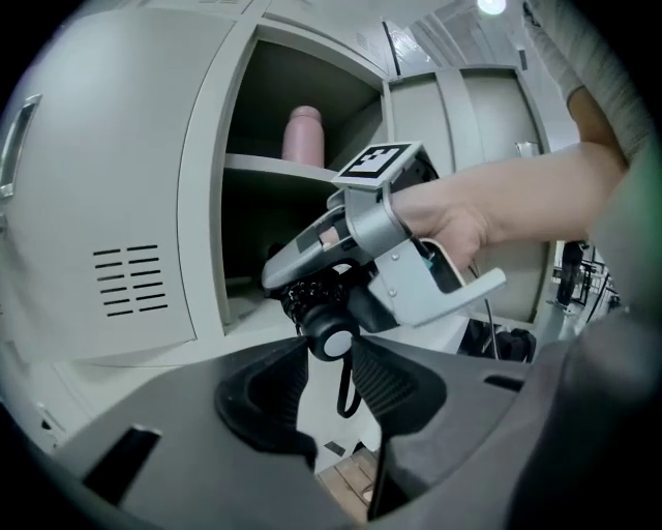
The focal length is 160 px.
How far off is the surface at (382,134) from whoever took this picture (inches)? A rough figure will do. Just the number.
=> 11
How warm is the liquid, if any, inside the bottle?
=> I can't tell the temperature of anything inside the bottle from a photo.
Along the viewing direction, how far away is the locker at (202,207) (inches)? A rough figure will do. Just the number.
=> 4
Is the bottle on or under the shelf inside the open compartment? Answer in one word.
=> On
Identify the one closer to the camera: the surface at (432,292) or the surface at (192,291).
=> surface at (432,292)
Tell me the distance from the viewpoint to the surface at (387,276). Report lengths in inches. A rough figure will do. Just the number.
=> 4
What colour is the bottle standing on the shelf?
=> Light pink
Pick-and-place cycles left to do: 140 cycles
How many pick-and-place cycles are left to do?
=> There are 140 cycles left to do.
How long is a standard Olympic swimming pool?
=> A standard Olympic swimming pool is 50 metres long.
